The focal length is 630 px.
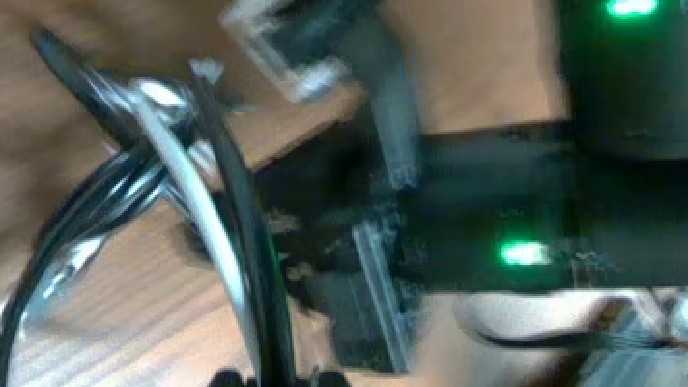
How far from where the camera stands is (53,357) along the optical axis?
27.5 centimetres

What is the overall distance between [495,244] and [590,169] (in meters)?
0.035

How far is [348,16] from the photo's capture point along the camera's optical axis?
181mm

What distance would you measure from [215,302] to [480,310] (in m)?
0.216

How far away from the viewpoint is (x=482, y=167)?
20.1cm

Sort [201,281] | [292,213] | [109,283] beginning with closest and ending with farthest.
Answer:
[292,213] → [109,283] → [201,281]

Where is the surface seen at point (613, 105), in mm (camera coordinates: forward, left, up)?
(161, -66, 22)

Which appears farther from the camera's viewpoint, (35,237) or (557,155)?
(35,237)

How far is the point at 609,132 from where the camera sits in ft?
0.551

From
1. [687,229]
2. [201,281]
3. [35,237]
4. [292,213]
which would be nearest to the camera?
[687,229]

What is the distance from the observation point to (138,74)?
313mm

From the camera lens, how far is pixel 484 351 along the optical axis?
0.465 meters

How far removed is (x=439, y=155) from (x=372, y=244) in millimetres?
41

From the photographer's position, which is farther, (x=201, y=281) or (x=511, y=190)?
(x=201, y=281)

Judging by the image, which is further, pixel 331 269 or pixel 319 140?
pixel 319 140

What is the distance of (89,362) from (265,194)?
5.70 inches

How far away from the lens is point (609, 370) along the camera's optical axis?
1.711ft

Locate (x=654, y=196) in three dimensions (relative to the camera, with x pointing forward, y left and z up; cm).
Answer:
(18.2, -8.5, -0.1)

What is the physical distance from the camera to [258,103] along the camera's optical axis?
0.359m

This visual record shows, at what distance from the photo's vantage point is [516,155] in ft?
0.655

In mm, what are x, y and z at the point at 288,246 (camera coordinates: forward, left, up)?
(211, 19, -18)

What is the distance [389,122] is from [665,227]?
0.268ft

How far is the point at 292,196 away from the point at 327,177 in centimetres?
1.3
